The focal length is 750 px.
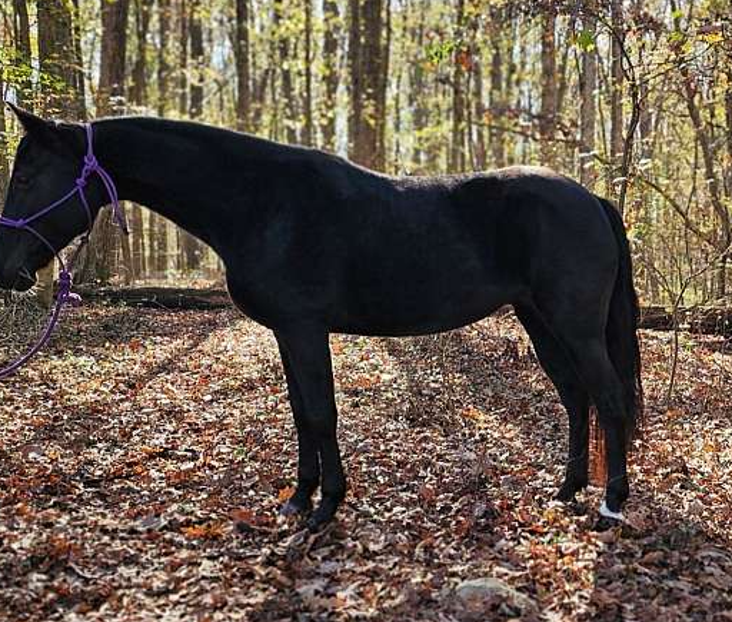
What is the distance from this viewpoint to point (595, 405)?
4596 mm

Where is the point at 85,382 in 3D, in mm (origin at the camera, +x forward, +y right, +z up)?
(7753, -2883, -734)

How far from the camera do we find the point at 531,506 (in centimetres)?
480

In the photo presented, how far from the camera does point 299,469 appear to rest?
4671 millimetres

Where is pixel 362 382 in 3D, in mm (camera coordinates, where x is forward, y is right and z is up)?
(7940, -36, -760)

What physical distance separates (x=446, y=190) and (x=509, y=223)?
428 millimetres

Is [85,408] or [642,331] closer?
[85,408]

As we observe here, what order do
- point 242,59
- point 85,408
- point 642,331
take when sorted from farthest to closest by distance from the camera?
1. point 242,59
2. point 642,331
3. point 85,408

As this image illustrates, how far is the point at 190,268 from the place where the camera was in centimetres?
2193

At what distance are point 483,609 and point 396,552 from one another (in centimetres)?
79

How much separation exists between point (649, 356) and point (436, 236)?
573 centimetres

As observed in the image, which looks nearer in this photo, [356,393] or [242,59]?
[356,393]

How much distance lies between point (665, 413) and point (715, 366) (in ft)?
7.68

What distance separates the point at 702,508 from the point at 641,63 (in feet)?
16.5

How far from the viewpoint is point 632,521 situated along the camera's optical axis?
4502mm

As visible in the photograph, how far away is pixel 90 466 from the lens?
17.8 ft

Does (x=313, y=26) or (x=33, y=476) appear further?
(x=313, y=26)

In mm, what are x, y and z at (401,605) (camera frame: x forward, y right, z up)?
(3577, 169, -1414)

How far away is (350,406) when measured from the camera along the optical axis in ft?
23.6

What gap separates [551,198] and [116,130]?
2.52m

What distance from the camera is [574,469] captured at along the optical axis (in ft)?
16.2

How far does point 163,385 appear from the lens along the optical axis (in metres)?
7.86

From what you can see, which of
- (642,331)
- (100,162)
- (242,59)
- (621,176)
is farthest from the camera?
(242,59)
